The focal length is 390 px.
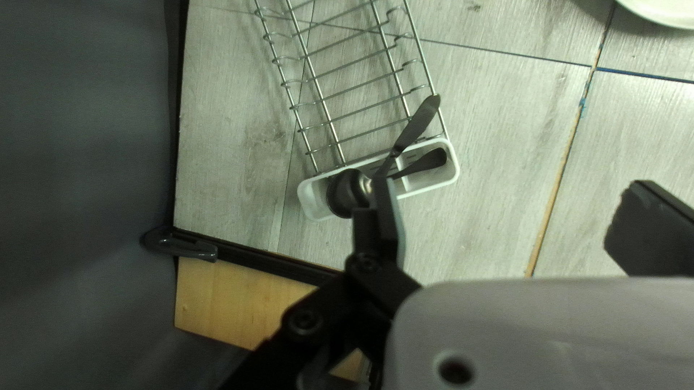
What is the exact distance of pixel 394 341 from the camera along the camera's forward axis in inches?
2.90

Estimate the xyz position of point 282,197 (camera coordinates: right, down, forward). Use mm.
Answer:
(-80, 3, 506)

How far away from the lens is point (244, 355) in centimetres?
80.0

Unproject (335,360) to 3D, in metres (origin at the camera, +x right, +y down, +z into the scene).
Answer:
(-0.002, 0.044, 0.104)

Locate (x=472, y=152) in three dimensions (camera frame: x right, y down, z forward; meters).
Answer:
(0.147, -0.048, 0.445)

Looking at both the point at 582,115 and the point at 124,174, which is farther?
the point at 124,174

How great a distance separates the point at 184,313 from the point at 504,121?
20.13 inches

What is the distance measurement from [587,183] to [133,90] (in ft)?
1.74

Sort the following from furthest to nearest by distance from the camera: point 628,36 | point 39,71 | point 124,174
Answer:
point 124,174
point 628,36
point 39,71

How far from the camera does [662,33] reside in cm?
38.3

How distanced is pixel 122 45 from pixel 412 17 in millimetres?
327

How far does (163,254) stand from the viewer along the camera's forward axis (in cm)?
55.2

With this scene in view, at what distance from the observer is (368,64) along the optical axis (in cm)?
44.5

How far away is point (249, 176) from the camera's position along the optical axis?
0.51 metres

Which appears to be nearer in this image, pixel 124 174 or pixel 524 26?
pixel 524 26

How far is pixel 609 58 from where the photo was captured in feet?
1.30

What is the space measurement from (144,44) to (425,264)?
17.11 inches

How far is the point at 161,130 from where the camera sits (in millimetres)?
511

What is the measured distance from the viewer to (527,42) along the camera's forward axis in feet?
1.34

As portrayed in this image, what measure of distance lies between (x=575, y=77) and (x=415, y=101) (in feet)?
0.54

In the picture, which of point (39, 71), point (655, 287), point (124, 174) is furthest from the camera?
point (124, 174)

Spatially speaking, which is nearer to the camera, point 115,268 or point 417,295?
point 417,295

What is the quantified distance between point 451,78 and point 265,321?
0.41 metres
